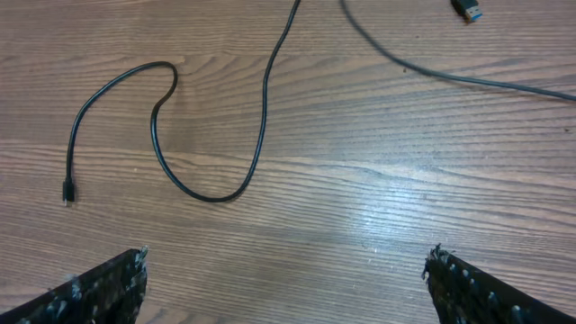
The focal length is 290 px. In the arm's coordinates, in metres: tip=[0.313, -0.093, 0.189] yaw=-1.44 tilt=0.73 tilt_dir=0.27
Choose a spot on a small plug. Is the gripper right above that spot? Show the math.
Small plug: at (68, 184)
Where the gripper would land: (312, 250)
Gap right in the picture ≈ -0.274 m
Gap up in the picture ≈ 0.067 m
Picture right, in the arm's axes = (cos(yaw), sin(yaw)) = (cos(-1.44), sin(-1.44)) = (0.130, -0.991)
Picture up, in the arm's axes = (-sin(yaw), cos(yaw)) = (0.991, 0.130)
Move = gap right * picture right + gap up * picture up = -0.274 * (0.130, -0.991) + 0.067 * (0.991, 0.130) = (0.031, 0.280) m
New position = tip + move = (0.313, -0.093) + (0.031, 0.280) = (0.344, 0.187) m
Distance to move = sqrt(0.031^2 + 0.280^2) = 0.282 m
Lined up (within 0.02 m)? 0.282 >= 0.02, so no
